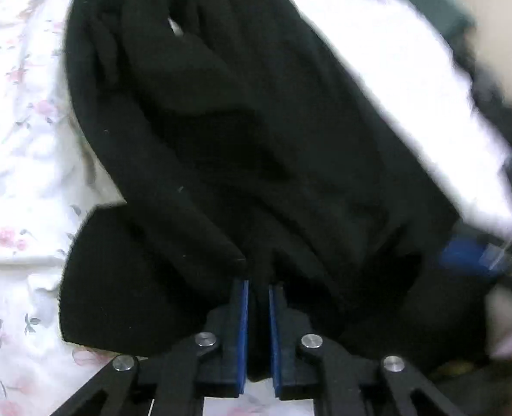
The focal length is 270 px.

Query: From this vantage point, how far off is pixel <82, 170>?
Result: Roughly 19.2 centimetres.
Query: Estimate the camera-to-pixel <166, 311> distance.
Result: Roughly 16.1 centimetres.
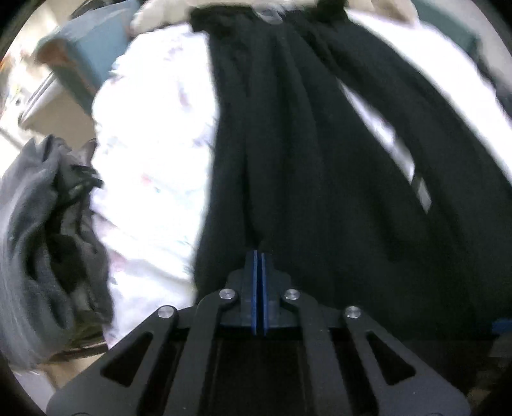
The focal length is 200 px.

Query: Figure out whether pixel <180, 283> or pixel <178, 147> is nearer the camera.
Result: Pixel <180, 283>.
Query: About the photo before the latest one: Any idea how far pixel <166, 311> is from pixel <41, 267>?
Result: Roughly 10.7 centimetres.
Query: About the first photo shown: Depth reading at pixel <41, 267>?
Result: Roughly 14.8 centimetres.
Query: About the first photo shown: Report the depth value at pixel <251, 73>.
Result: Roughly 26.7 centimetres.
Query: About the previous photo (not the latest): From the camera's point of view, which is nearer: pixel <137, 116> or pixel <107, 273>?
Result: Pixel <107, 273>.
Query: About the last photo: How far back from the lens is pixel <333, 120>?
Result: Roughly 18.7 centimetres.
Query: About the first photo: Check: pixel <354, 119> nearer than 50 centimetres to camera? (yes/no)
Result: Yes.
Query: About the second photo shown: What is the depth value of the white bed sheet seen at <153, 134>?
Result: Roughly 20.8 centimetres.
